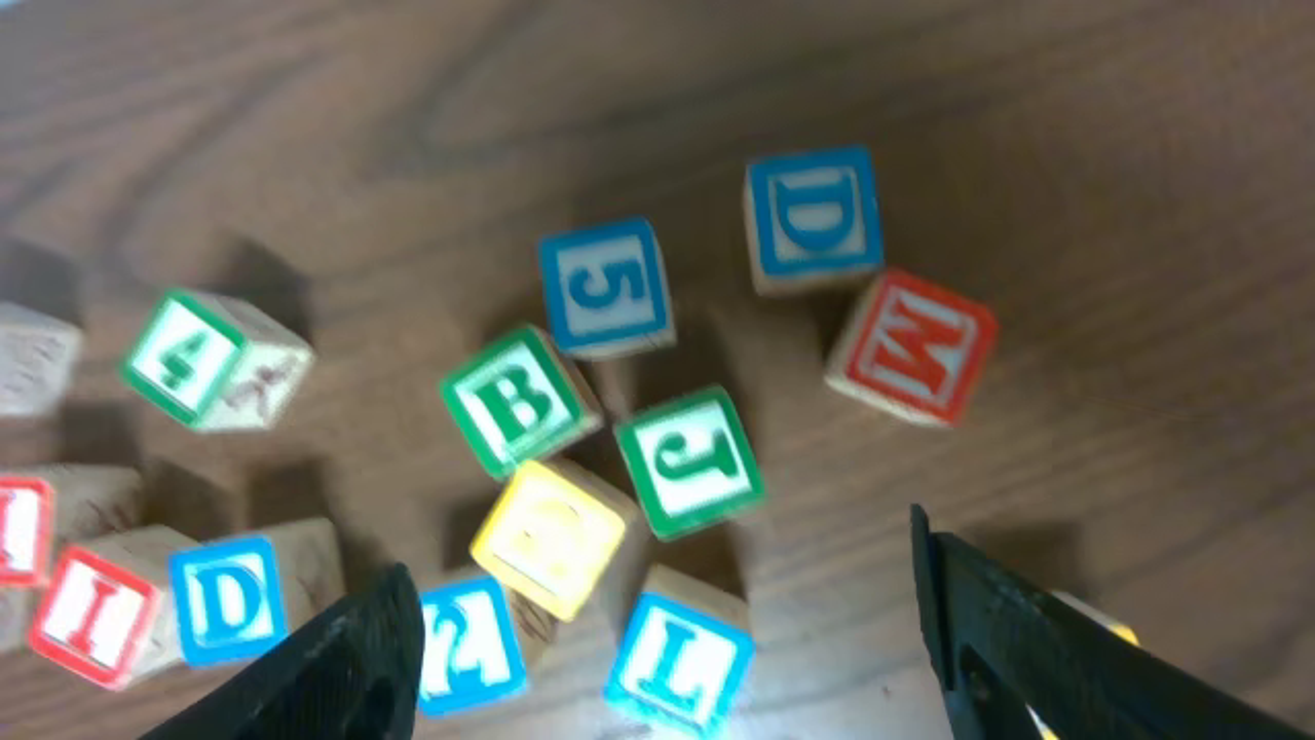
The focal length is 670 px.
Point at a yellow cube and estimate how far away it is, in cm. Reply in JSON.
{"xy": [549, 535], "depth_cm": 16.9}
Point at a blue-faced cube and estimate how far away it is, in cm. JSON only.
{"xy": [810, 192], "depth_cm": 16.8}
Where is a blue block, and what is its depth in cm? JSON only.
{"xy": [227, 578], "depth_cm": 17.7}
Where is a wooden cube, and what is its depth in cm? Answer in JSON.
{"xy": [216, 362], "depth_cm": 18.2}
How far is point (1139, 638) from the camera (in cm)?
18.1
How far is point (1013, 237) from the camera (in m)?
0.191
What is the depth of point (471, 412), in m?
0.173
